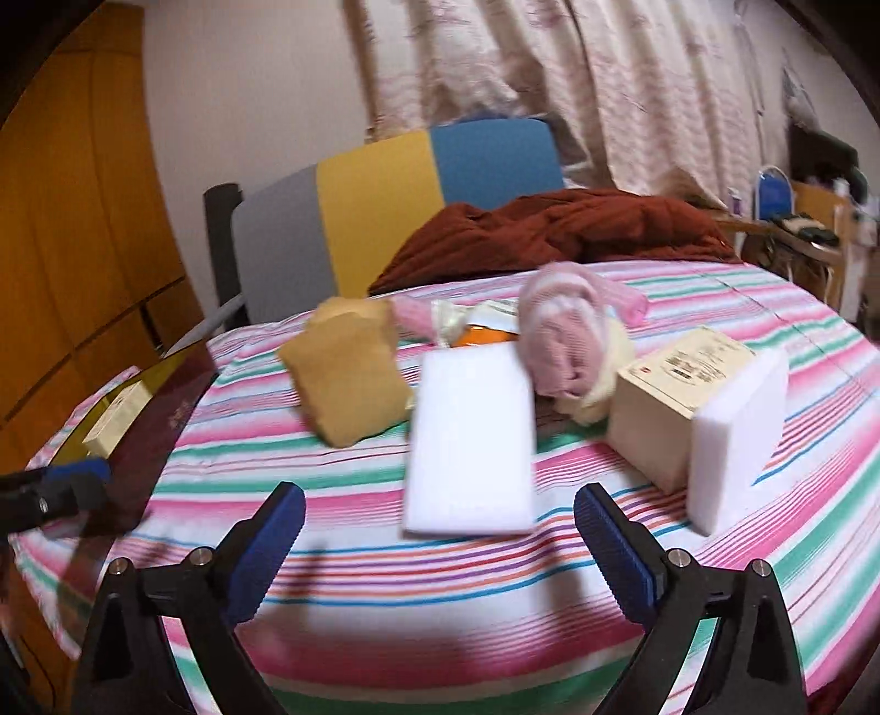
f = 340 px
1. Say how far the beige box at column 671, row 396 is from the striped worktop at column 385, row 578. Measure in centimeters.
About 15.3 centimeters, straight-line.
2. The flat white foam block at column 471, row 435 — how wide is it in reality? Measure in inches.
About 2.4 inches, judging by the image.
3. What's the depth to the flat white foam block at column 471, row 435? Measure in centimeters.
I'd say 15.5 centimeters.
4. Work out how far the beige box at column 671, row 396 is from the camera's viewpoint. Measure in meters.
Around 0.125 meters.
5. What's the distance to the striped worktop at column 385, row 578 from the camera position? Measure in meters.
It's about 0.136 meters away.
